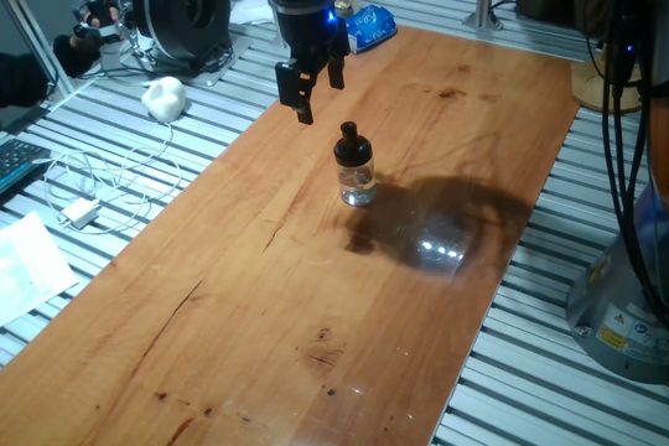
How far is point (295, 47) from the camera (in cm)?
73.2
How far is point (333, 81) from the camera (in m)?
0.857
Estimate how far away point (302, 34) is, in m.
0.715
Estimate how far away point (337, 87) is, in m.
0.862
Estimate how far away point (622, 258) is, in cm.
68.9
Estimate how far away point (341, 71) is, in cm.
83.7
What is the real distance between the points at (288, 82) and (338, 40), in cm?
13.0
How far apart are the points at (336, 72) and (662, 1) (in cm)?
48.2
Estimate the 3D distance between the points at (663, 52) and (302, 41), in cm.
42.7
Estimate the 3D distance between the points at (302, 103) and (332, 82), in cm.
10.4
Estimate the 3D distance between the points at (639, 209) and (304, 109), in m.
0.455
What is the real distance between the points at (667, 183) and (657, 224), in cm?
5.6
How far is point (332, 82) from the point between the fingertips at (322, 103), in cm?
4.4
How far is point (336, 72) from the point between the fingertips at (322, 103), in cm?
5.1
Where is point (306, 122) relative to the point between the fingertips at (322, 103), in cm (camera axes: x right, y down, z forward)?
-1.8, 3.4, -3.7
